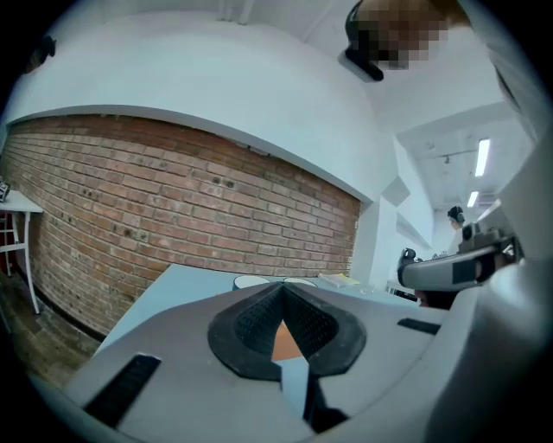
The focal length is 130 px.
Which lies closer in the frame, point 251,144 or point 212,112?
point 212,112

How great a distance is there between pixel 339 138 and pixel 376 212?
25.00 inches

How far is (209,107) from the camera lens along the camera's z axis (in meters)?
0.444

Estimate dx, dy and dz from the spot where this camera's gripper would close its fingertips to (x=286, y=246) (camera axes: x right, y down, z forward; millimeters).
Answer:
(35, 97, 646)

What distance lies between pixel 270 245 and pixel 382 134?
1.423m

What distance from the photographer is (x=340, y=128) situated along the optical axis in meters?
0.779

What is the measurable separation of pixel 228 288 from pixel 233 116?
0.754 m

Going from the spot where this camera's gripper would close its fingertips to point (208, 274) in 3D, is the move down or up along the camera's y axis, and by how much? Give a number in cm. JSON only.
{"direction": "down", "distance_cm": 19.3}

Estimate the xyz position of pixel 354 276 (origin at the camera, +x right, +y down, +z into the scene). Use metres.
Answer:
(0.623, 0.462, 0.942)

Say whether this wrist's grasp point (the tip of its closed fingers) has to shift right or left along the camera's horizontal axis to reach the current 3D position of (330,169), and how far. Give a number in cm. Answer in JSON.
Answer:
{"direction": "right", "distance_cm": 29.9}

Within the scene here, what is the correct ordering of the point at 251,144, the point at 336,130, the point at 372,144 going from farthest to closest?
1. the point at 372,144
2. the point at 336,130
3. the point at 251,144

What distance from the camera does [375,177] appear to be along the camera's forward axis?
94.9 centimetres

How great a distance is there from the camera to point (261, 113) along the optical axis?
545mm

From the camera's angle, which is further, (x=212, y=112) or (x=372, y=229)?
(x=372, y=229)

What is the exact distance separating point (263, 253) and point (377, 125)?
161.1 cm

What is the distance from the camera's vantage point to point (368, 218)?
37.97 inches

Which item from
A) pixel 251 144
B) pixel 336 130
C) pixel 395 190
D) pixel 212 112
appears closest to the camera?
pixel 212 112

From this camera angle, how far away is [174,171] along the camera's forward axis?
19.93 inches

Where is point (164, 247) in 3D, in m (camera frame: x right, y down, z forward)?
(-0.535, 0.124, 0.489)

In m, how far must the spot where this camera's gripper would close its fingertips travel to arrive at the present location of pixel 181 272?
0.574

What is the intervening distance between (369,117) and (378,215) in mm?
1104

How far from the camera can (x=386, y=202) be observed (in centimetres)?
94.4

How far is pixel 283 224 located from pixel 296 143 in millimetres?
453

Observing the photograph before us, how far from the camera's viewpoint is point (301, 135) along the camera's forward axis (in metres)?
0.638

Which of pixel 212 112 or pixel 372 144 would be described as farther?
pixel 372 144

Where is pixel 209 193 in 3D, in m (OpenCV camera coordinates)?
(-0.337, -0.132, 0.582)

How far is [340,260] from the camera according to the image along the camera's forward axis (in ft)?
3.143
